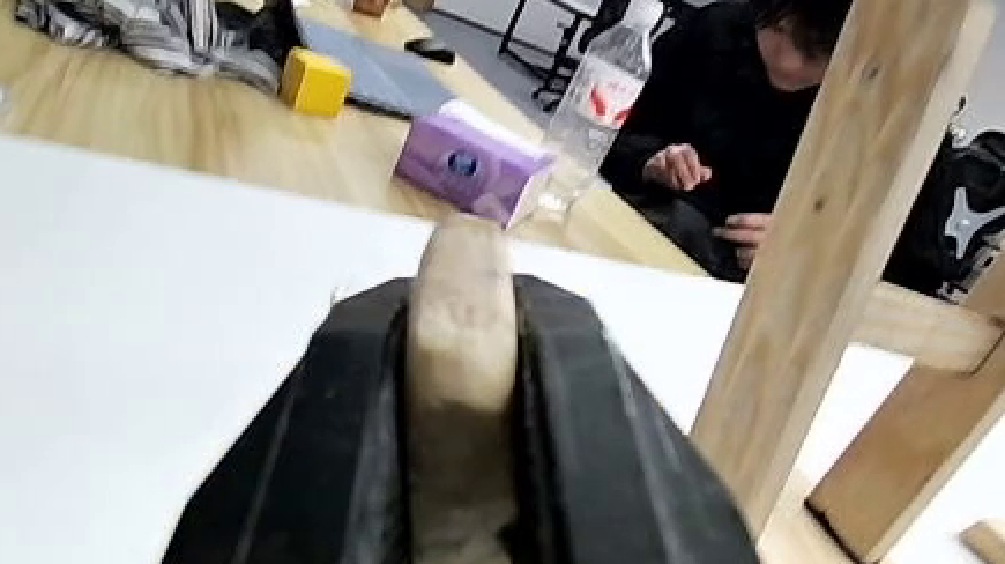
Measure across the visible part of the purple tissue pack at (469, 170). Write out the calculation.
Real size ~ 7.4 cm
Endpoints: (453, 202), (491, 128)
Size in the image = sqrt((491 - 453)**2 + (202 - 128)**2) = 83 px
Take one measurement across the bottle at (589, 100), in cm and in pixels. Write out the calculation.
Real size ~ 6.3 cm
Endpoints: (566, 89), (624, 118)
Size in the image = sqrt((624 - 566)**2 + (118 - 89)**2) = 65 px
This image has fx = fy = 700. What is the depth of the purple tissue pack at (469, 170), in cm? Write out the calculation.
Distance from the camera = focal length * real size / size in the image = 700 * 7.4 / 83 = 62.4 cm
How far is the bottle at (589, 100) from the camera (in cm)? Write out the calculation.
Distance from the camera = focal length * real size / size in the image = 700 * 6.3 / 65 = 67.8 cm
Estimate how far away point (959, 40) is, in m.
0.19
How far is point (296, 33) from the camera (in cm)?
73.9
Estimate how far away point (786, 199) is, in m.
0.24
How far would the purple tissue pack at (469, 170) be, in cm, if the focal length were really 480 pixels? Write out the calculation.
Distance from the camera = focal length * real size / size in the image = 480 * 7.4 / 83 = 42.8 cm
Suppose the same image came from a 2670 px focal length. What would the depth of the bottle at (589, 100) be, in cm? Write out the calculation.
Distance from the camera = focal length * real size / size in the image = 2670 * 6.3 / 65 = 258.8 cm
